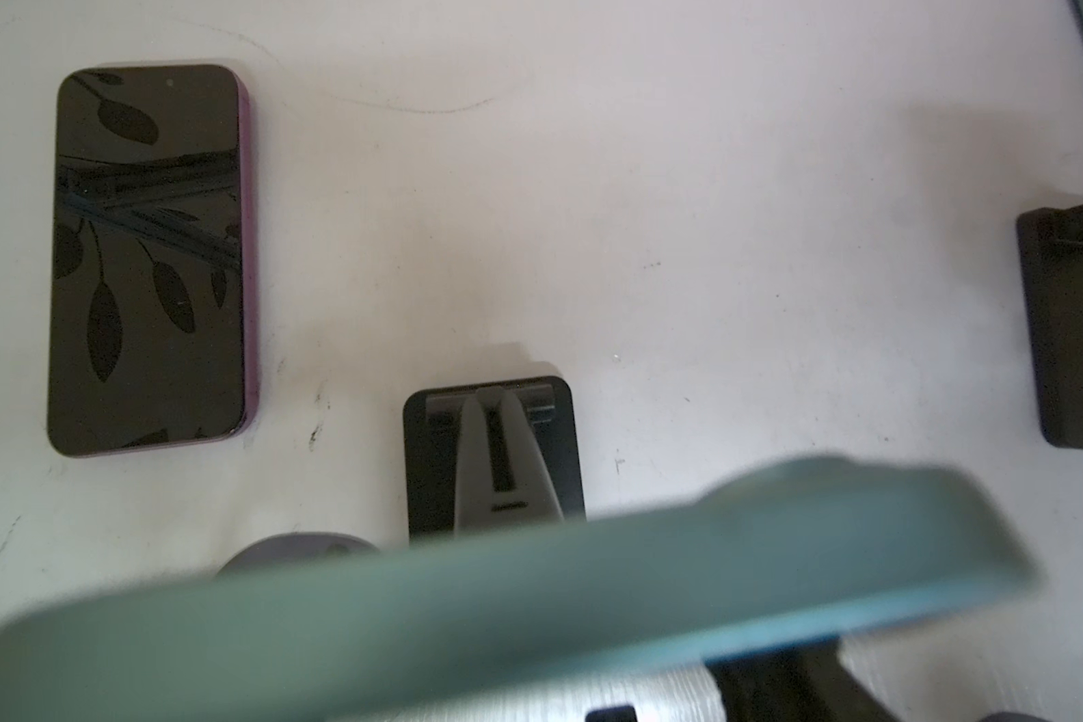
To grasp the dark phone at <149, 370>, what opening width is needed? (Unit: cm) 7.4
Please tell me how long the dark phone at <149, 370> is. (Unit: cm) 14.6
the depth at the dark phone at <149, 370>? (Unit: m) 0.176
